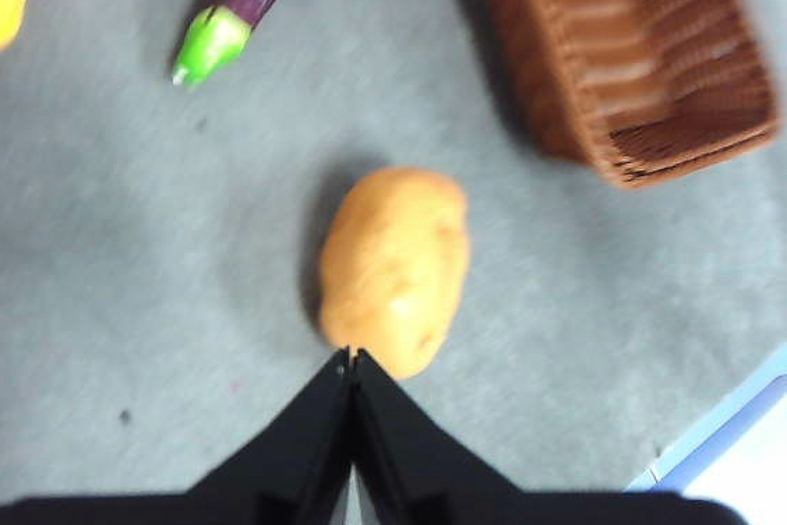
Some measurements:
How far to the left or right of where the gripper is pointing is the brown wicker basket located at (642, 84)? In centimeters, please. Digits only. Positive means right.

19.9

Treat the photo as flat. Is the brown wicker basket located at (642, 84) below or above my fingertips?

above

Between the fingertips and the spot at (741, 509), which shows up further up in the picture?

the fingertips

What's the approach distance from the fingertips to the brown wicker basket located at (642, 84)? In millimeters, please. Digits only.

332

